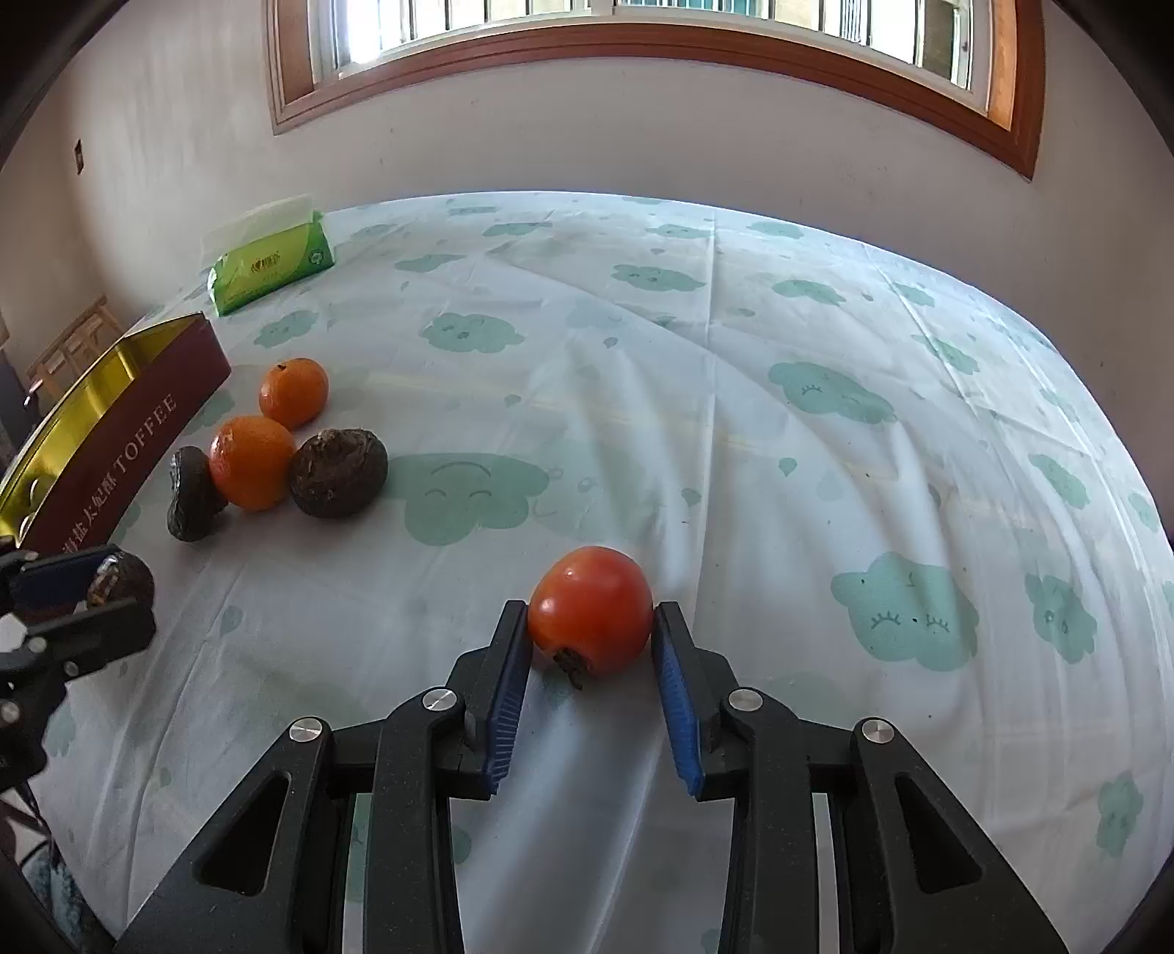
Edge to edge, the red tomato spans 32 millimeters.
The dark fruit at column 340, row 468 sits 144 millimeters from the camera.
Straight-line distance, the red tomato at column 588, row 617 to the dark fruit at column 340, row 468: 105 millimeters.
